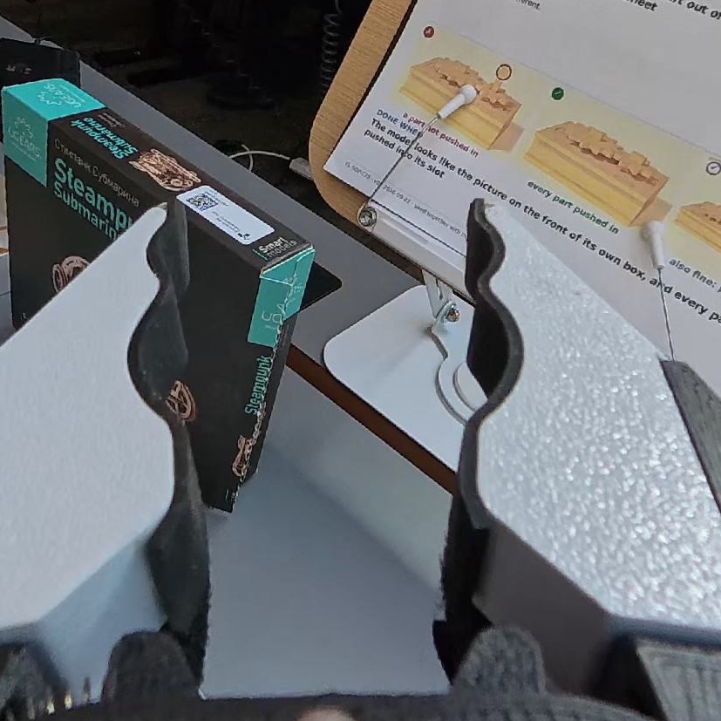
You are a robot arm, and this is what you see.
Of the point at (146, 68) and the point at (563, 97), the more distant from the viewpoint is the point at (146, 68).
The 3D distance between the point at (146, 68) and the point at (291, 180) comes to 86.4 cm.
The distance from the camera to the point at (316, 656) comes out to 36.6 cm.
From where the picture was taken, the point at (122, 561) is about 7.0 cm away.
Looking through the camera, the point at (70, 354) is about 9.2 cm away.
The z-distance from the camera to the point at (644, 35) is 33.8 cm.
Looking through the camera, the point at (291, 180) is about 217.3 cm away.
